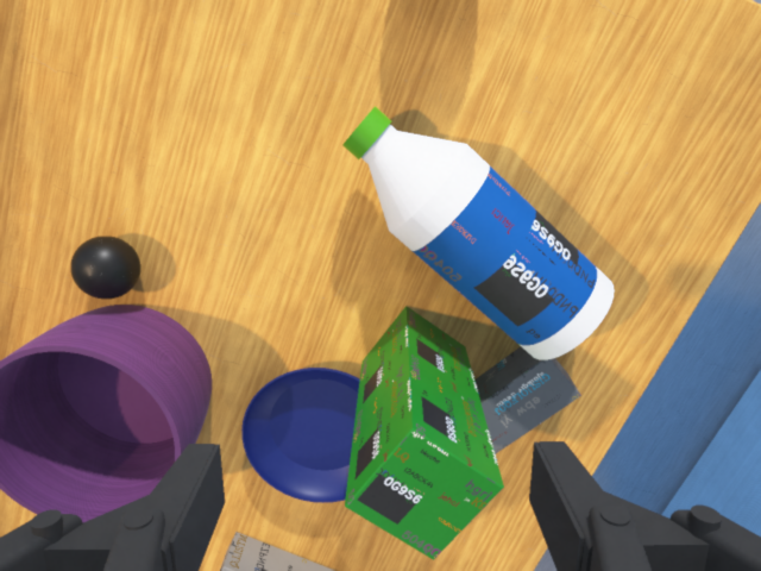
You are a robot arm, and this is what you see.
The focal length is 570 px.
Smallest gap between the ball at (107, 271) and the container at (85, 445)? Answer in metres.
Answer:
about 0.009 m
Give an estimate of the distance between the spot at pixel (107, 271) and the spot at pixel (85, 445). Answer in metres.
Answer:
about 0.153 m
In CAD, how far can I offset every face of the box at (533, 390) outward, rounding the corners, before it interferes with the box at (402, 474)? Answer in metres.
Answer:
about 0.017 m
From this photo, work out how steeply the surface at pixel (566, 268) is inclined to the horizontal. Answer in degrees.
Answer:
about 40 degrees
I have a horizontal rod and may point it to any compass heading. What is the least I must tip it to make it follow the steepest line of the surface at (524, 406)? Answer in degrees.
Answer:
about 0 degrees
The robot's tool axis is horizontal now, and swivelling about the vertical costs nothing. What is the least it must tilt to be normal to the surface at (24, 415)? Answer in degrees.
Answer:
about 3 degrees
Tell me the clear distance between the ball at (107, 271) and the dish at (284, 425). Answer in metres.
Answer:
about 0.113 m
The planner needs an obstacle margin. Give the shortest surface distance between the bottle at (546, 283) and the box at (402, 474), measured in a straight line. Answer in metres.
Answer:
about 0.034 m
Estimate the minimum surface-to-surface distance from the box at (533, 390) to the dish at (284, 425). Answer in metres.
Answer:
about 0.041 m
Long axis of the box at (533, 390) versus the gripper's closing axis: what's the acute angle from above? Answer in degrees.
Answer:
about 41 degrees
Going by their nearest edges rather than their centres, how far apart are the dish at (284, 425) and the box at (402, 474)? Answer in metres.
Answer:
about 0.004 m
